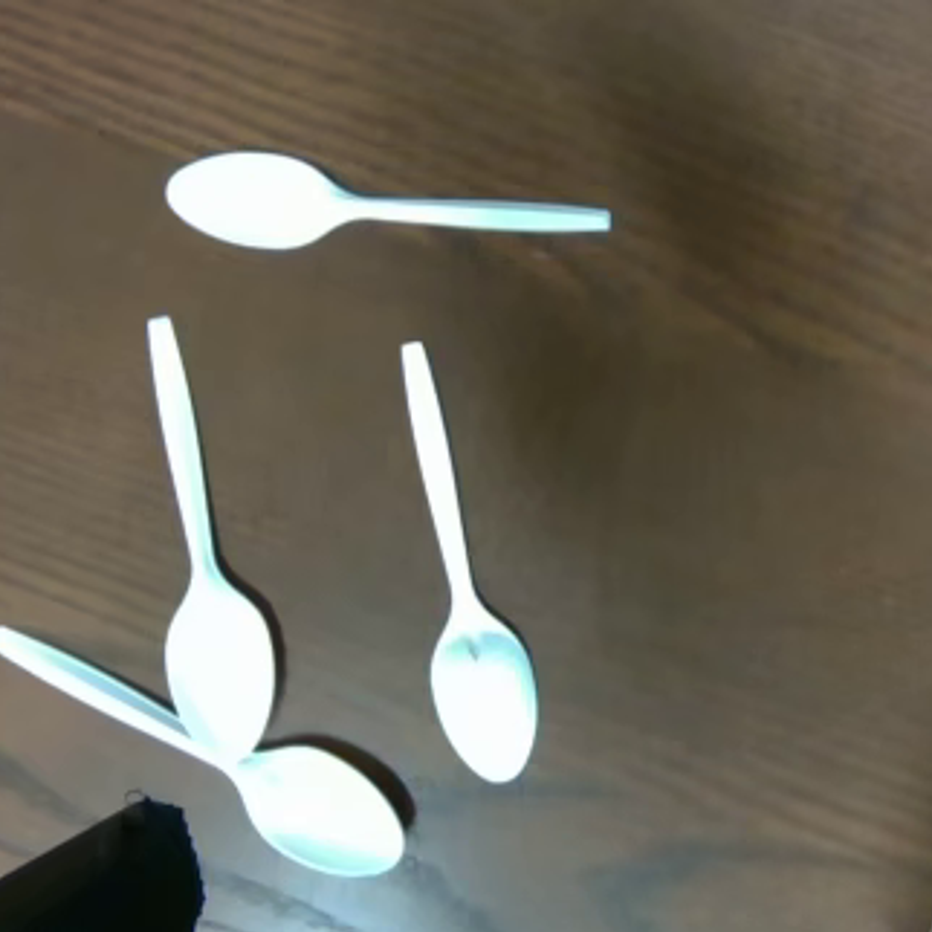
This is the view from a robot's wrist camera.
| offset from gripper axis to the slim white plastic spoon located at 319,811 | 90 millimetres to the left, 170 millimetres down. |
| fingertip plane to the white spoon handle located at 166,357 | 278 millimetres. |
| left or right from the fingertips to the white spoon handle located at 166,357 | Left. |
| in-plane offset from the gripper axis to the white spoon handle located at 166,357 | 155 millimetres to the left, 29 millimetres down. |
